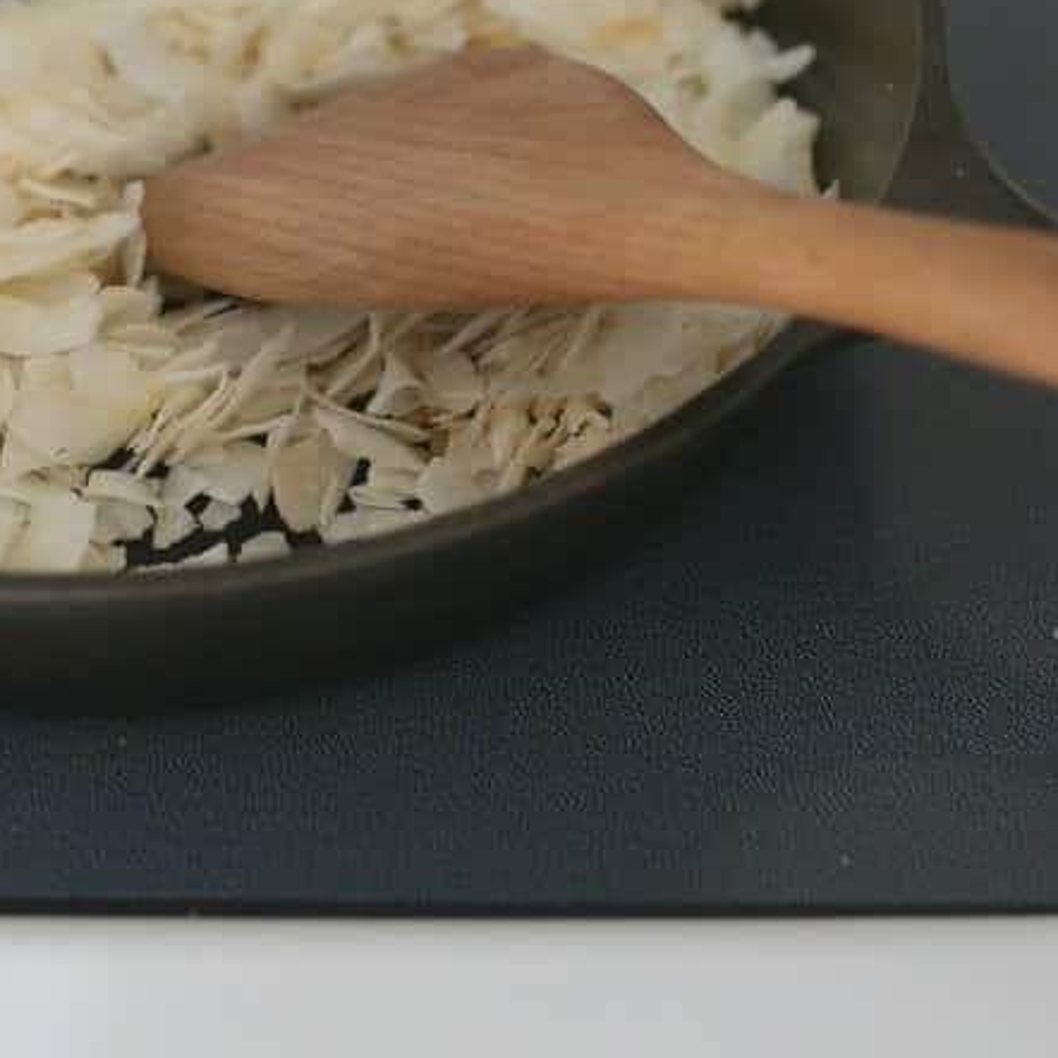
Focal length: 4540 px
(1) Quick sanity check: the point at <750, 827> more than 20 centimetres out from the camera? (yes/no)
Solution: yes
(2) Report the depth value at the wooden spatula head.
Solution: 63.7 centimetres
(3) I'd like the distance from the camera to the point at <39, 882>.
Solution: 60.3 centimetres
(4) How far into the scene is the point at <946, 690>, counting from the camera?
Solution: 62.3 centimetres
(5) What distance separates the point at <865, 688> from the camera?
Solution: 62.3 centimetres
